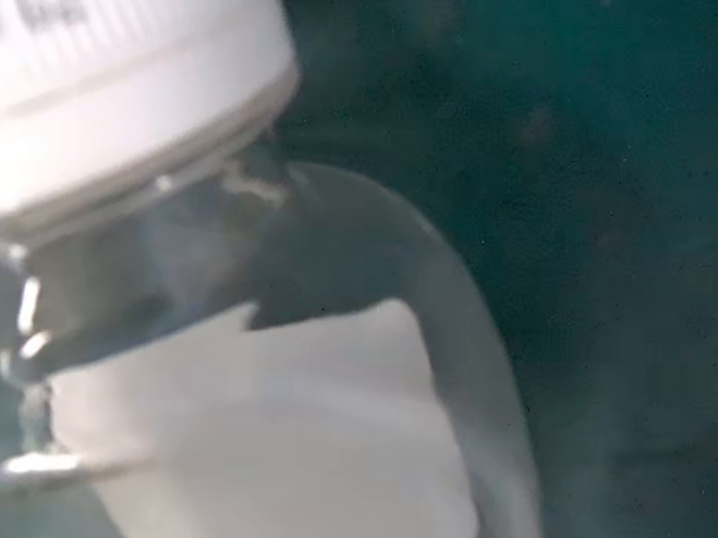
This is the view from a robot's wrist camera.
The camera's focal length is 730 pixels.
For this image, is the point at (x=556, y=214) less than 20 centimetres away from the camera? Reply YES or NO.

YES

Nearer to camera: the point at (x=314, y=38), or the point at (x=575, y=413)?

the point at (x=314, y=38)

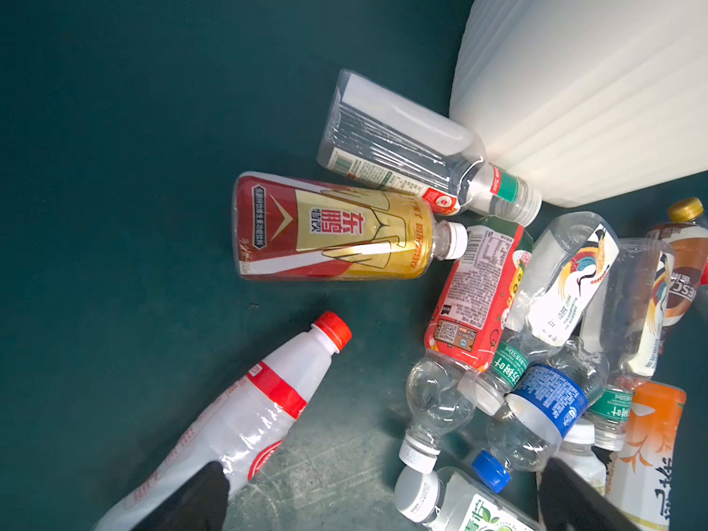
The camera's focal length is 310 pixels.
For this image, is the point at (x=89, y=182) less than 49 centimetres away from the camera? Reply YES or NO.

YES

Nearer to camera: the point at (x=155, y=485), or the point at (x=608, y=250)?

the point at (x=155, y=485)

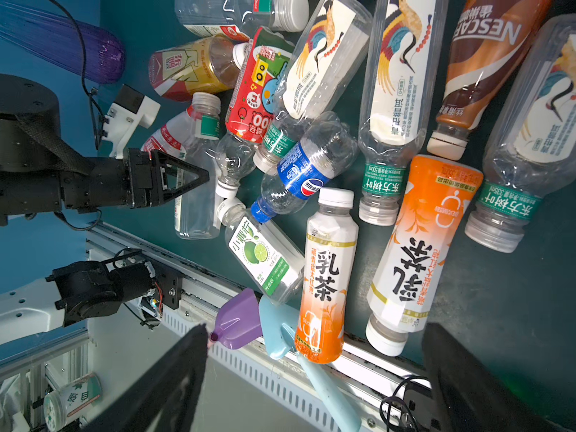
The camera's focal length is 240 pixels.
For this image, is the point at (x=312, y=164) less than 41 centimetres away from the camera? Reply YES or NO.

YES

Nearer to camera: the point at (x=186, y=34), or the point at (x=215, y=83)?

the point at (x=215, y=83)

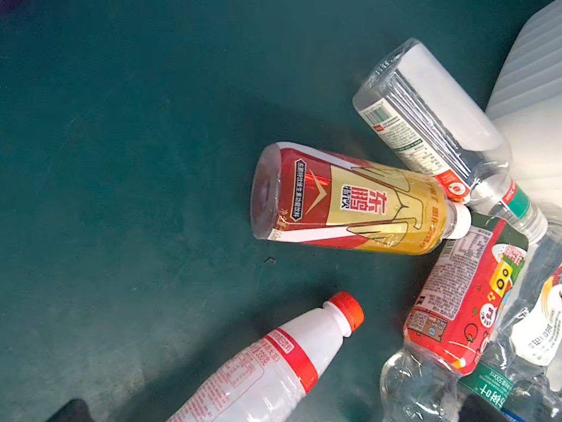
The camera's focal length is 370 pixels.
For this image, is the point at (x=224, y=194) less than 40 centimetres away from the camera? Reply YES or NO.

YES

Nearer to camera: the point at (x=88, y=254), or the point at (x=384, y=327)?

the point at (x=88, y=254)

